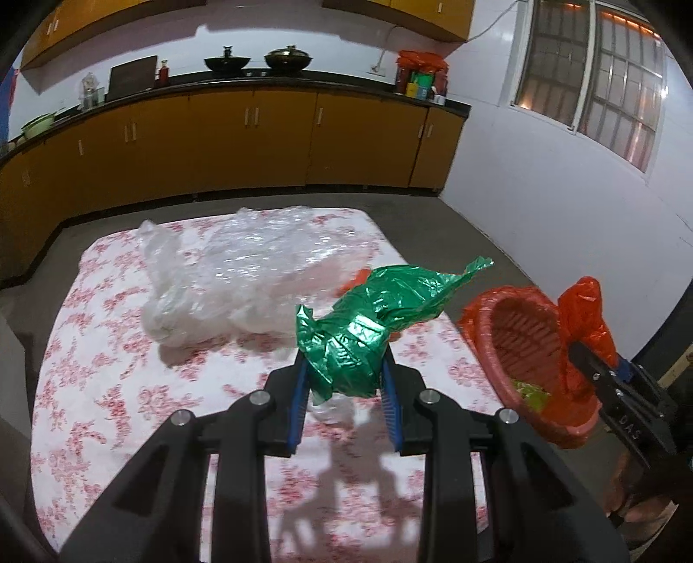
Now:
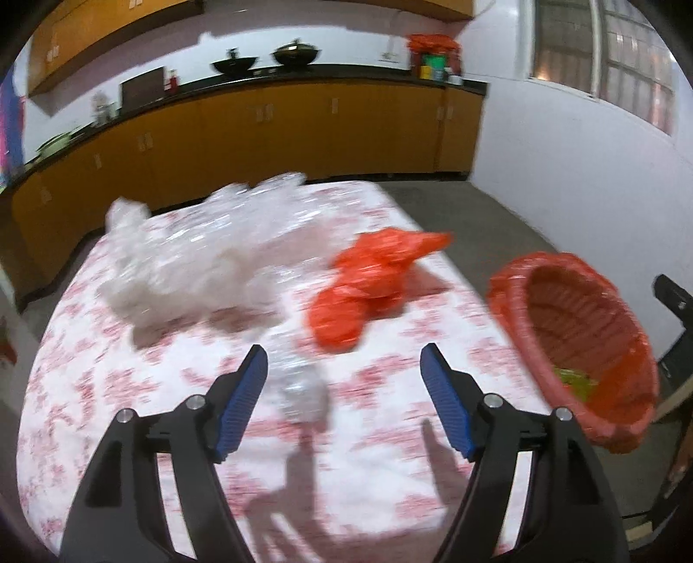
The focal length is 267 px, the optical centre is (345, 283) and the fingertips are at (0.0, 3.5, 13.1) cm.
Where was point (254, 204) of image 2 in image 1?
[276, 237]
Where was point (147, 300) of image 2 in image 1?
[185, 324]
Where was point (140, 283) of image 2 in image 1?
[180, 309]
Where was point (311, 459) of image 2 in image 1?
[335, 462]
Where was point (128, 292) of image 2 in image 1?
[168, 317]
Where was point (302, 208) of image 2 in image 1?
[319, 246]
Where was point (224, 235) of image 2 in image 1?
[255, 268]
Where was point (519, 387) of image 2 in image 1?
[485, 395]
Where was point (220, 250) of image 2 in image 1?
[255, 284]
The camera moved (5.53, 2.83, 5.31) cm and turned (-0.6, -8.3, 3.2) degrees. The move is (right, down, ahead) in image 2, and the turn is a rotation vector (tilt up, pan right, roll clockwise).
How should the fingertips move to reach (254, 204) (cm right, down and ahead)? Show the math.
In image 1: (276, 237)
Lens distortion: too large to triangulate
Depth by eye ≈ 25.8 cm
Right of the camera ≈ -9.5 cm
Down from the camera ≈ -8.2 cm
From the fingertips = (right, down, depth) − fingertips = (-9.5, -8.2, 25.8) − (0.0, 3.5, 13.1) = (-9.5, -11.7, 12.7) cm
Between the fingers? no
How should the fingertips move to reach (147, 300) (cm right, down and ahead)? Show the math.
In image 1: (185, 324)
Lens distortion: too large to triangulate
Depth by eye ≈ 18.1 cm
Right of the camera ≈ -16.8 cm
Down from the camera ≈ 1.4 cm
From the fingertips = (right, down, depth) − fingertips = (-16.8, 1.4, 18.1) − (0.0, 3.5, 13.1) = (-16.8, -2.1, 5.0) cm
Between the fingers? no
